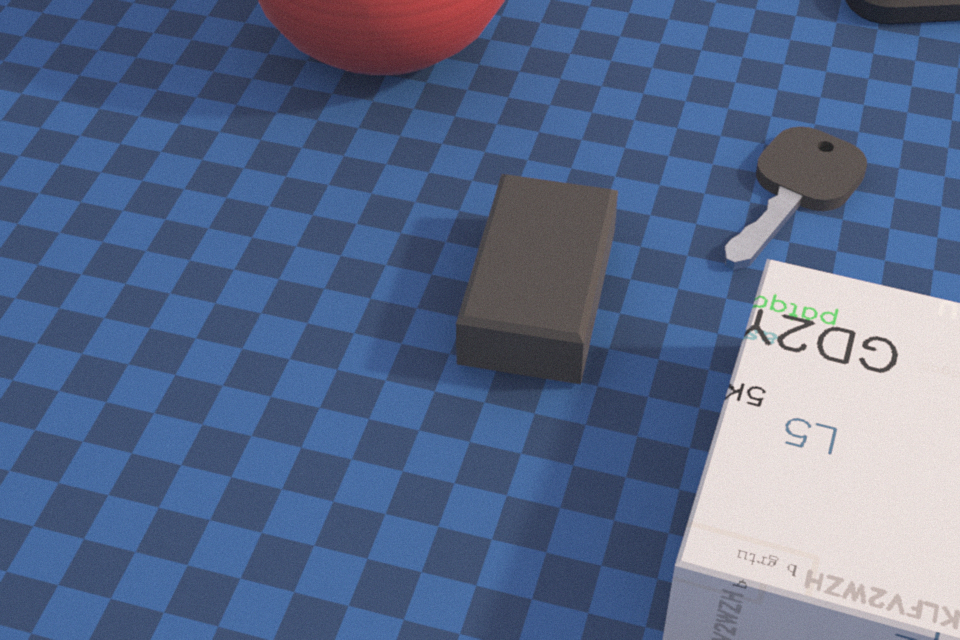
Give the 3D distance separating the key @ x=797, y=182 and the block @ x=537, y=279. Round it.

About 8 centimetres.

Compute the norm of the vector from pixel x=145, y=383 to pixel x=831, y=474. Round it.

About 14 centimetres.

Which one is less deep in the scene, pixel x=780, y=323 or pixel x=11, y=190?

Pixel x=780, y=323.

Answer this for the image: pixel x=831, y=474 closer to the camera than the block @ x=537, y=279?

Yep.

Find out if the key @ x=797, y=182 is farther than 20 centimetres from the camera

Yep.

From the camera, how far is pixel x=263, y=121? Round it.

About 37 centimetres.

